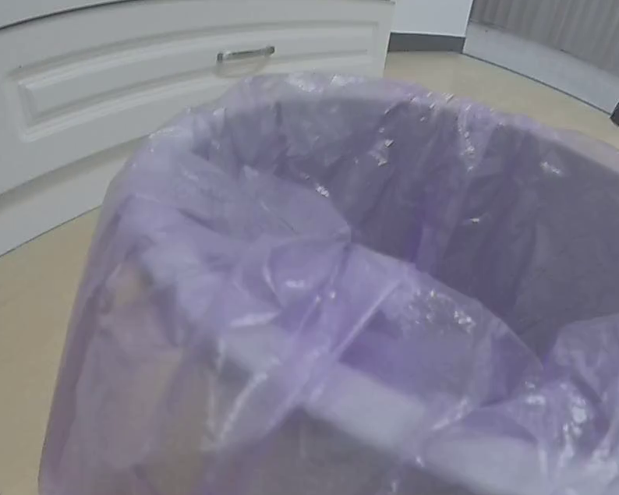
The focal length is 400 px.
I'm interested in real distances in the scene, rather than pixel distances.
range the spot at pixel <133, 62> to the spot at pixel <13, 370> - 399 millimetres
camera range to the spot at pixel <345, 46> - 796 millimetres
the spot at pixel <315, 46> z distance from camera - 737 millimetres
